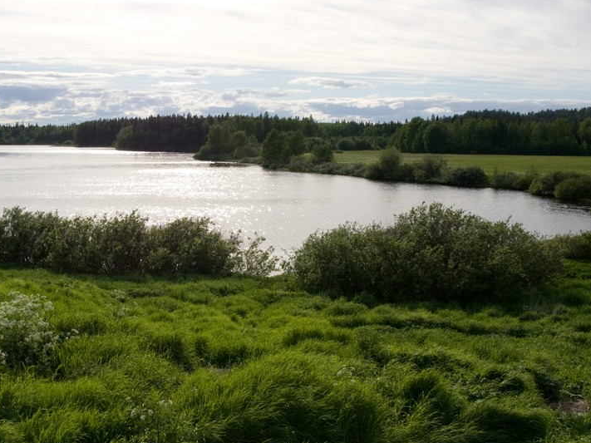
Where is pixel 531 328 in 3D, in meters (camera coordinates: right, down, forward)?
(4.07, 1.85, 10.78)

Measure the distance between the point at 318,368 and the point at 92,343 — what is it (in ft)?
7.91

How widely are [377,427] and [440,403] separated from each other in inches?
34.4

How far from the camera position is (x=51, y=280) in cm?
1268

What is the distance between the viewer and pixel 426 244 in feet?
44.6

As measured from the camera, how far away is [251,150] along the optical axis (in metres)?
22.6

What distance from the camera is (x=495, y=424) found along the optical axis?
217 inches

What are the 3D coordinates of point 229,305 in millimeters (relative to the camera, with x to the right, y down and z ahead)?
(-1312, 1631, 11722)

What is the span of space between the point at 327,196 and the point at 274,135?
323 cm

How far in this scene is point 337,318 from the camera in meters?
10.6

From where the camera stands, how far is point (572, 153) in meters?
16.2

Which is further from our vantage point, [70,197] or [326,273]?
[70,197]

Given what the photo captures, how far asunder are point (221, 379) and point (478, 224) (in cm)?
995

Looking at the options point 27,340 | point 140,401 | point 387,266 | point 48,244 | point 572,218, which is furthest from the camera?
point 572,218

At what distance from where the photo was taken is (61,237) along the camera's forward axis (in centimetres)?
1562

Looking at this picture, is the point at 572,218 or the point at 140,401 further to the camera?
the point at 572,218

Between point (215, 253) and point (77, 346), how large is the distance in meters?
9.74

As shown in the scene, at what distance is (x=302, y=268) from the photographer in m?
14.1

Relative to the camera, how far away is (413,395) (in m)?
5.78

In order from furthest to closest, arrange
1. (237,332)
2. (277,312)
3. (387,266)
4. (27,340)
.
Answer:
(387,266) > (277,312) > (237,332) > (27,340)

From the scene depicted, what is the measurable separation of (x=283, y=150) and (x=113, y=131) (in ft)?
31.5

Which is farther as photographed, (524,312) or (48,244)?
(48,244)

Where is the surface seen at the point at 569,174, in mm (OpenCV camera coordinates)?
(8755, -1516, 19845)
